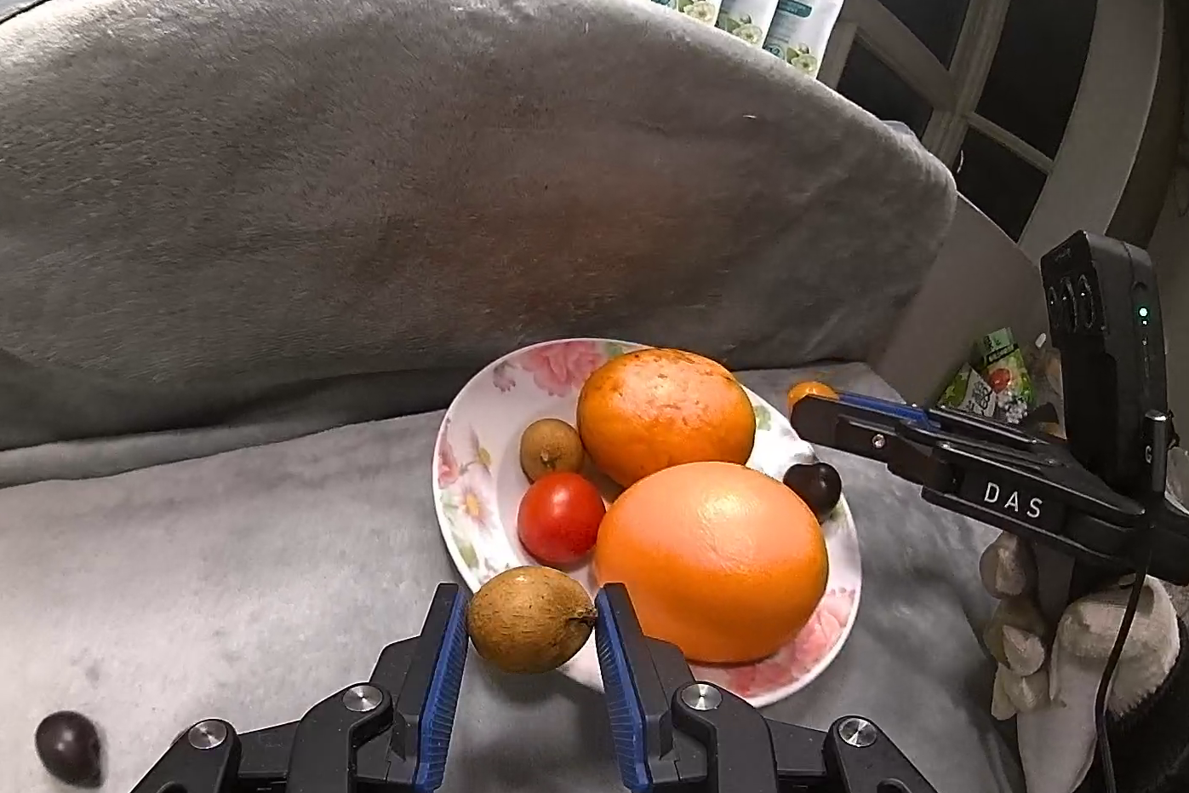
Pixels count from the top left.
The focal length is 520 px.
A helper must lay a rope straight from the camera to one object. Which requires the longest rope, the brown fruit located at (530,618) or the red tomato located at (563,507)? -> The red tomato.
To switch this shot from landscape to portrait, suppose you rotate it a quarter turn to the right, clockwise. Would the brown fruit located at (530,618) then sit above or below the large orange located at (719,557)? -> Above.
